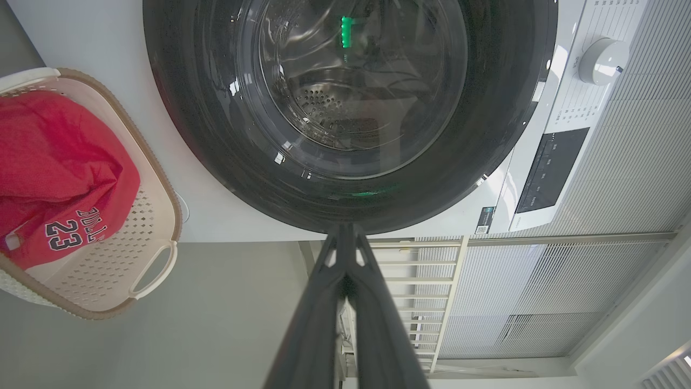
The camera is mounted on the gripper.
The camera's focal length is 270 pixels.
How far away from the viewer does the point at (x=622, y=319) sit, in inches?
63.3 in
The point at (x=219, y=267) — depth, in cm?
81.7 cm
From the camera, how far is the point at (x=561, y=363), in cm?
195.3 cm
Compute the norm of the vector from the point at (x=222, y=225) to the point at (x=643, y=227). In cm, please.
210.9 cm
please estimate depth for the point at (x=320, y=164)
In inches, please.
16.6 in
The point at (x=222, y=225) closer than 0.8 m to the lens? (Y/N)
Y
